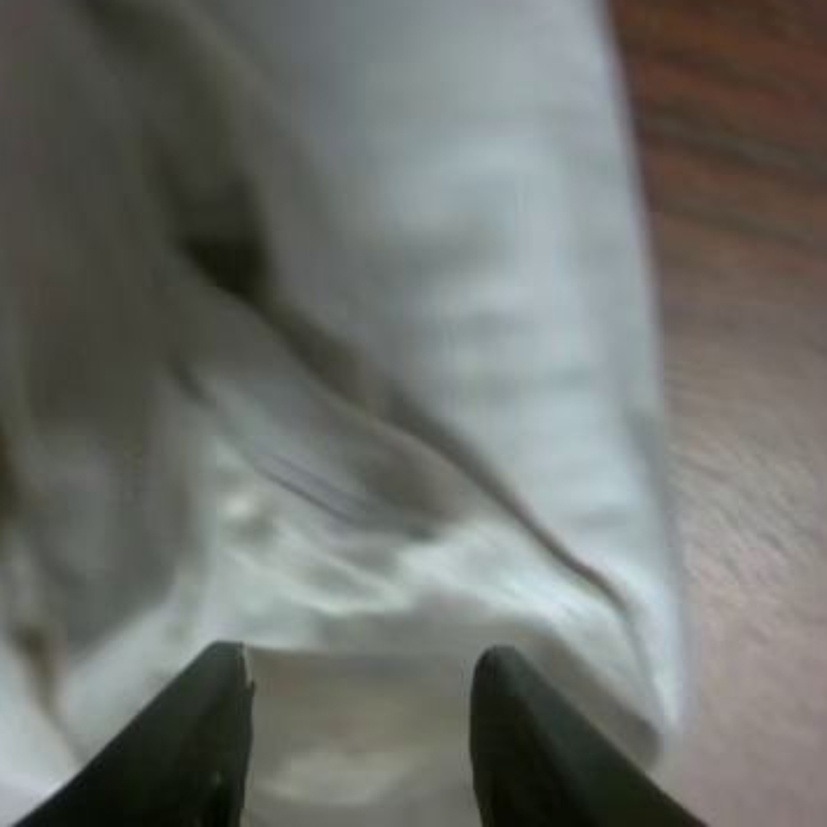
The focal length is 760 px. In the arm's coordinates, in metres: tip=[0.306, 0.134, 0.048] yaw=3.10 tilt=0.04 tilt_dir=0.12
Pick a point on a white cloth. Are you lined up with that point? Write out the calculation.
White cloth: pixel (336, 467)
Spot straight below the gripper: (372, 467)
Offset right in the picture ≈ -0.007 m
Offset up in the picture ≈ 0.000 m
Picture right, in the arm's axes = (cos(yaw), sin(yaw)) = (cos(3.10), sin(3.10)) = (-0.999, 0.042)
Picture up, in the arm's axes = (-sin(yaw), cos(yaw)) = (-0.042, -0.999)
Move = offset right × picture right + offset up × picture up = -0.007 × (-0.999, 0.042) + 0.000 × (-0.042, -0.999) = (0.007, 0.000) m
New position = tip + move = (0.306, 0.134) + (0.007, 0.000) = (0.313, 0.134) m
Distance to move = √(0.007² + 0.000²) = 0.007 m
Lined up (within 0.02 m)? 0.007 < 0.02, so yes
